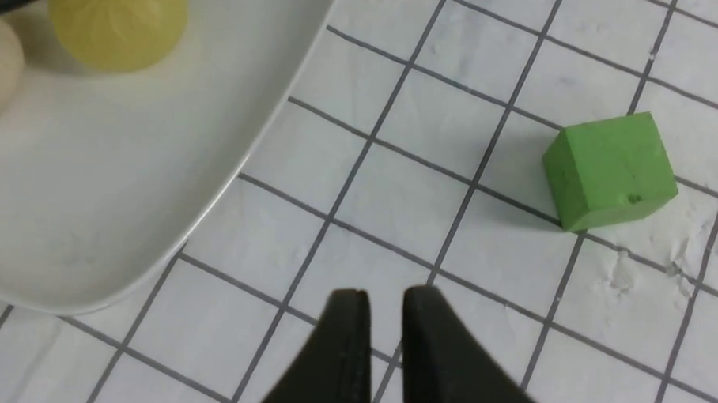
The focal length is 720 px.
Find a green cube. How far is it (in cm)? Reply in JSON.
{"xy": [607, 166], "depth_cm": 26.6}
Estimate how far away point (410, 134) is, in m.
0.309
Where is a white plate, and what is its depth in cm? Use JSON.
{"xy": [44, 204], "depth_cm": 29.2}
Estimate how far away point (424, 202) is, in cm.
29.8
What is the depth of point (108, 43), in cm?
28.5
